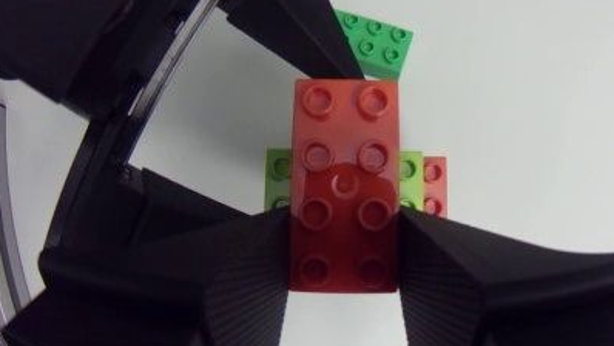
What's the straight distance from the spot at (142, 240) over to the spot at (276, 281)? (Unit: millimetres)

About 45 millimetres.

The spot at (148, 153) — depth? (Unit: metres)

About 0.234 metres.

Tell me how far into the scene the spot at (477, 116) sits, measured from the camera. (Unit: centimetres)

About 20.6 centimetres.

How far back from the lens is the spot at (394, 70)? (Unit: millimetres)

About 198 millimetres.

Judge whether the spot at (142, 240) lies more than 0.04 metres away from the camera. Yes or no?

Yes.

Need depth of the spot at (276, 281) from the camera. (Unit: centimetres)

About 8.4 centimetres.

